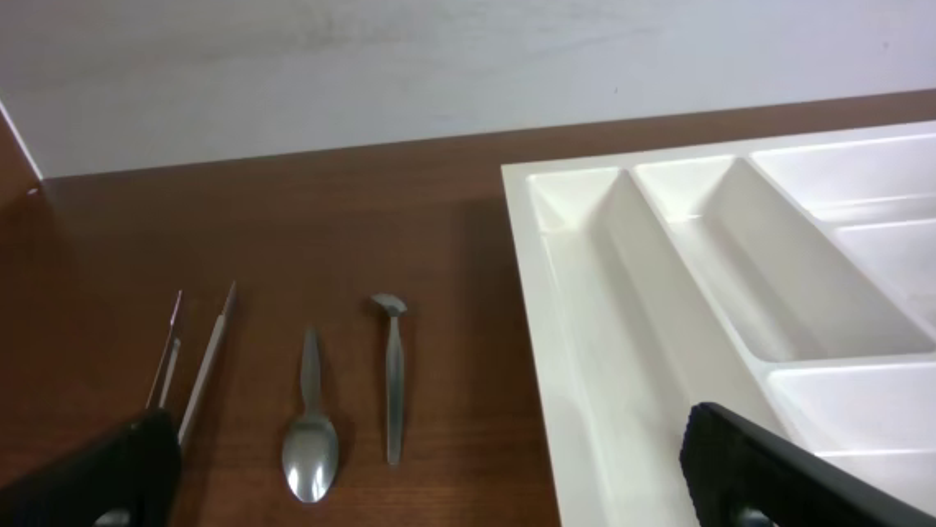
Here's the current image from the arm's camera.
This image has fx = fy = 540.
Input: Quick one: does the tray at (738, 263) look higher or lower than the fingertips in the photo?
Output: Higher
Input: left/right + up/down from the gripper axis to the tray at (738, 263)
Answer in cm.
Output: Right: 21.0 centimeters, down: 10.1 centimeters
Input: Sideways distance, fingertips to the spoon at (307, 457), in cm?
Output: Left: 6.2 centimeters
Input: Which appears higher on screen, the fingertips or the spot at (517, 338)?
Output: The spot at (517, 338)
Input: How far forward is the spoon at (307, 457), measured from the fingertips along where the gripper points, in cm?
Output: 11.7 centimeters
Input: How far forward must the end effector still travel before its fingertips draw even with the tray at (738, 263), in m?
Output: 0.256 meters
